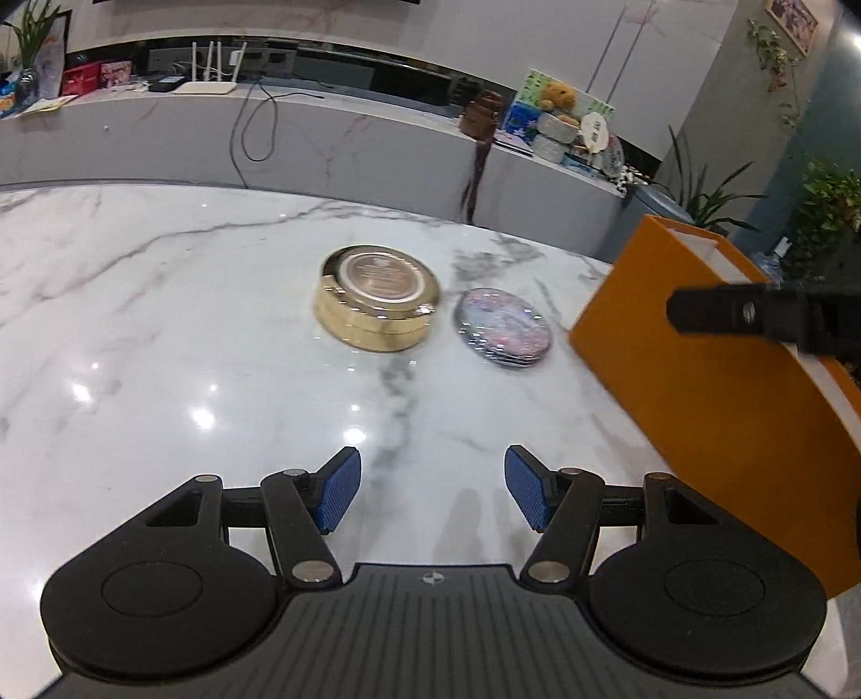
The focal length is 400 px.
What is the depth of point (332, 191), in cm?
116.5
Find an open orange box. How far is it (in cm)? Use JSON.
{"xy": [726, 387], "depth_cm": 19.2}
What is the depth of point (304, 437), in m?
0.176
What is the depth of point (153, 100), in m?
0.805
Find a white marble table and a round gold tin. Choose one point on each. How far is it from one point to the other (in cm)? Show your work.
White marble table: at (161, 323), depth ≈ 19.1 cm
Round gold tin: at (376, 299), depth ≈ 21.6 cm
Offset in the image plane ≈ 12.5 cm
Depth offset = 21.6 - 19.1 = 2.5 cm
Total distance = sqrt(offset in the image plane^2 + depth offset^2) = sqrt(12.5^2 + 2.5^2) = 12.7 cm
